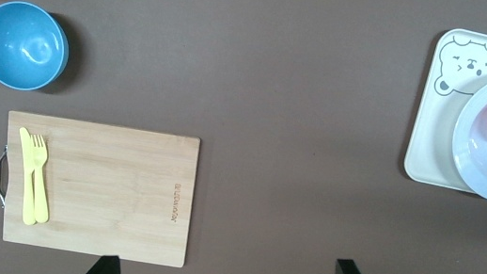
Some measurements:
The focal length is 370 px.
> Next, the distance between the wooden cutting board at (x=119, y=184) and the tray at (x=470, y=59). Report lengths in cm. Number only.
64.1
> Does a 20 centimetres opening suffice to grasp the wooden cutting board across its width? (yes/no)
No
